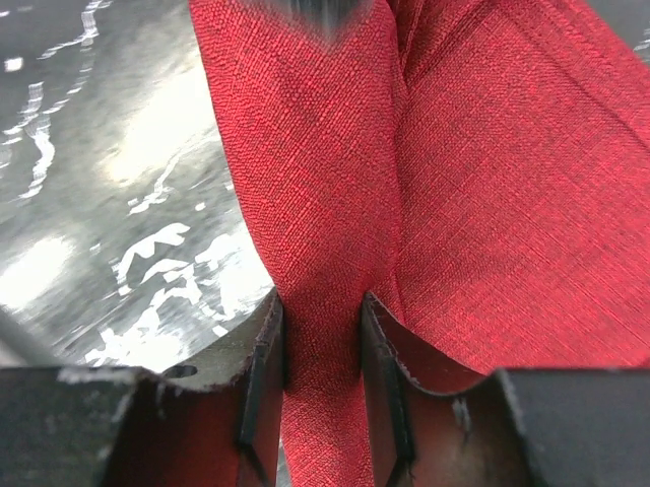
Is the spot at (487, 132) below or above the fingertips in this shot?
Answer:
Above.
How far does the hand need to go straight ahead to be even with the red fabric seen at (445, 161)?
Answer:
28mm.
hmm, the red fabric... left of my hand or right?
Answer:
Right.
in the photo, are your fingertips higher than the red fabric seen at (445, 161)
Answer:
No.
